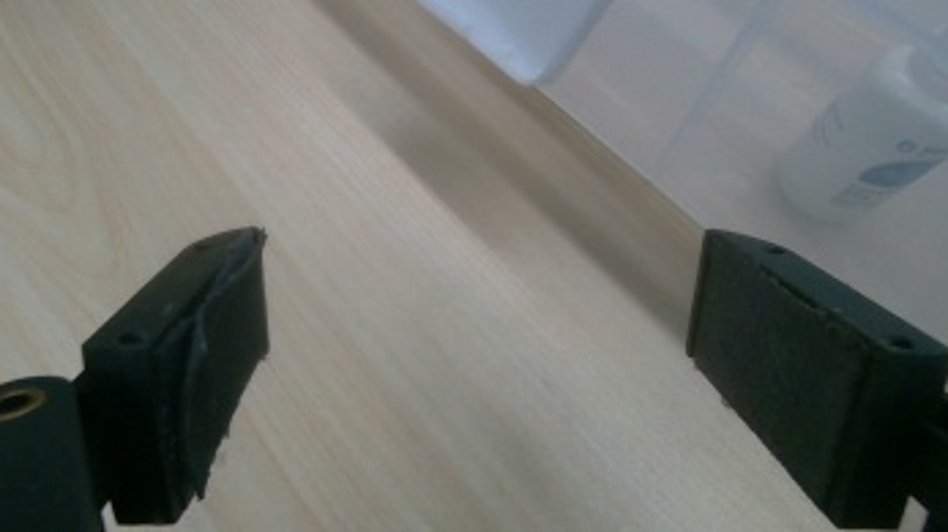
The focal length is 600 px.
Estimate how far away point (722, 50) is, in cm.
22.6
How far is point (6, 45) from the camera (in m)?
0.225
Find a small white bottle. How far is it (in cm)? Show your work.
Pixel: (919, 105)
Edges: (863, 77), (932, 169)
Size in pixels = √((932 - 863)² + (169 - 77)²) = 115 px
Actual size ≈ 3.2 cm
Depth = focal length · actual size / size in pixels = 600 · 3.2 / 115 = 16.7 cm
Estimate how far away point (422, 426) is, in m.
0.165
